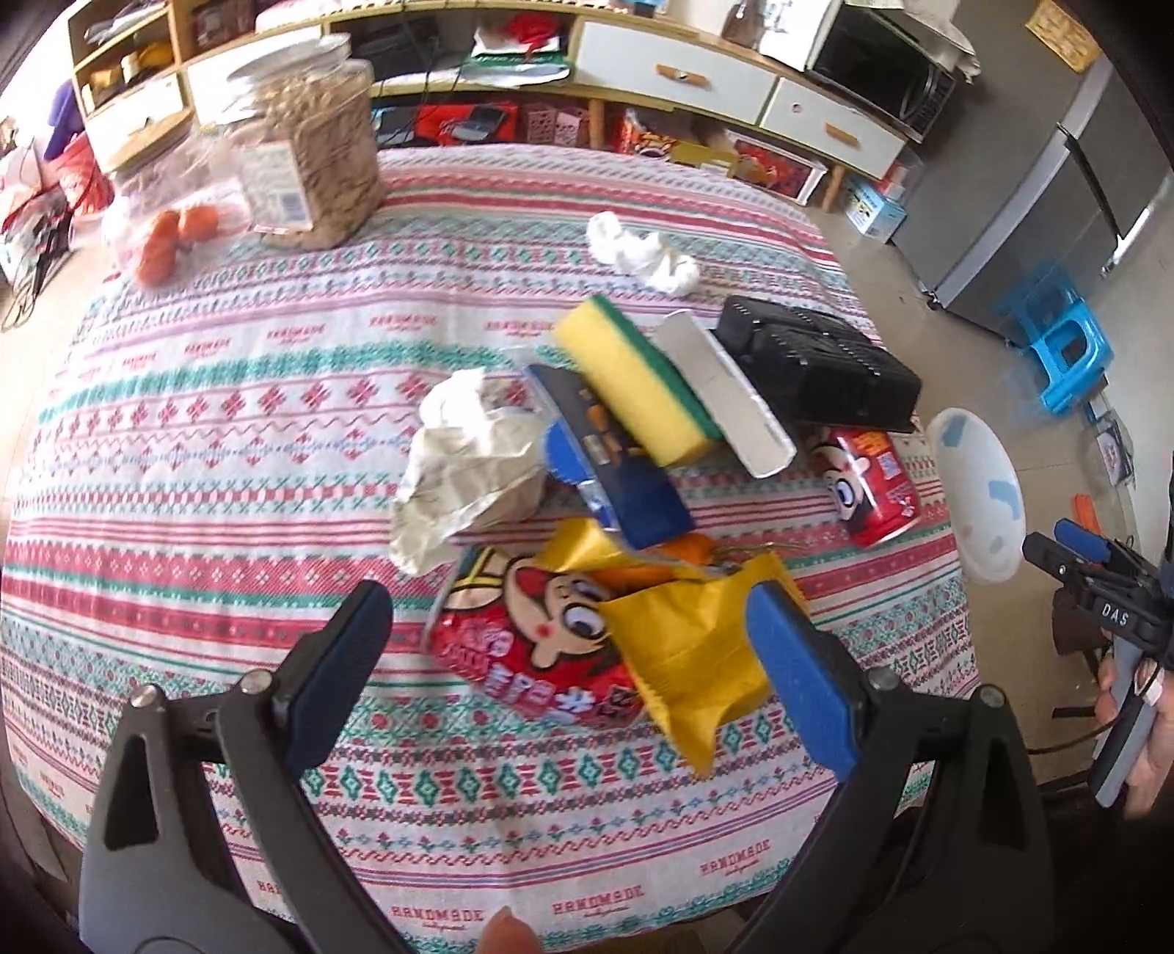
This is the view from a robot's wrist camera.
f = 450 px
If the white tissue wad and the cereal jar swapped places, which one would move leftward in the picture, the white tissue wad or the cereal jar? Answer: The white tissue wad
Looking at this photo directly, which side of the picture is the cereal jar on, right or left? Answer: Left
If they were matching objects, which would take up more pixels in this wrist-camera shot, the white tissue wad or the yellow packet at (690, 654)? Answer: The yellow packet
